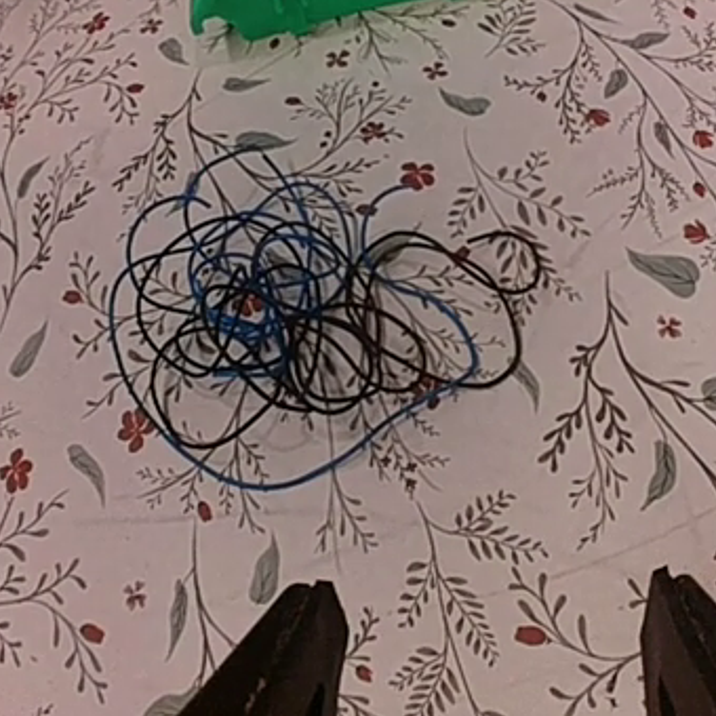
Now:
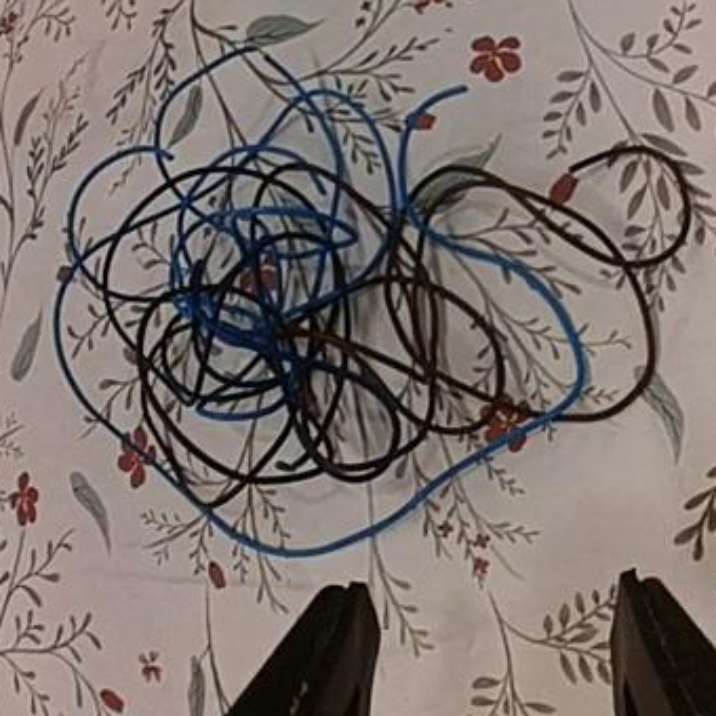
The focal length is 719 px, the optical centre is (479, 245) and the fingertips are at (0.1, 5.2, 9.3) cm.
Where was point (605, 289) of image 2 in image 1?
[488, 313]
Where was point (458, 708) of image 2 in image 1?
[397, 588]
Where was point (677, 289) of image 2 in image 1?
[532, 313]
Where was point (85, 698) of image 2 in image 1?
[63, 636]
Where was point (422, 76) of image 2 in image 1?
[367, 183]
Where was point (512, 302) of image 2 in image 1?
[429, 320]
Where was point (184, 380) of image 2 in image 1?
[198, 360]
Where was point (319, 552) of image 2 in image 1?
[291, 484]
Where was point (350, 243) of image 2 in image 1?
[319, 281]
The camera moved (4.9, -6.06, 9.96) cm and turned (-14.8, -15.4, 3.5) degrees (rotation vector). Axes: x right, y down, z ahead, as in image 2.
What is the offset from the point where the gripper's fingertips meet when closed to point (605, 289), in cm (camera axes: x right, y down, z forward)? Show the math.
Same point in image 1: (488, 313)
Lens distortion: small
With the camera's turn undone = (488, 313) rotated by (14.8, 15.4, -3.5) degrees = (687, 117)
Shift in y = 117 − 289 = -172 px
Pixels from centre = 117 − 245 = -128 px
Depth = (focal length × move down − pixels from centre × move ahead) / shift = (719 × (-6.06) − (-128) × 9.96) / (-172) = (-4357.14 − (-1274.88)) / (-172) = -3082.26 / (-172) = 17.9 cm
Right of the camera = (x − centre x) × depth / focal length = (605 − 479) × 17.9 / 719 = 3.1 cm
Down from the camera = (y − centre y) × depth / focal length = (289 − 245) × 17.9 / 719 = 1.1 cm
Offset = (right, down, depth) − fingertips = (3.1, 1.1, 17.9) − (0.1, 5.2, 9.3) = (3.0, -4.1, 8.6) cm
Would the fingertips close on that exact spot? no
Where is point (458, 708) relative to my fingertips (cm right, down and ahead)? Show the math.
Same point in image 1: (397, 588)
Lens distortion: too large to triangulate
Depth ≈ 15.8 cm
Right of the camera ≈ -0.5 cm
Down from the camera ≈ 11.9 cm
Offset = (right, down, depth) − fingertips = (-0.5, 11.9, 15.8) − (0.1, 5.2, 9.3) = (-0.6, 6.7, 6.5) cm
Would the fingertips close on that exact spot? no
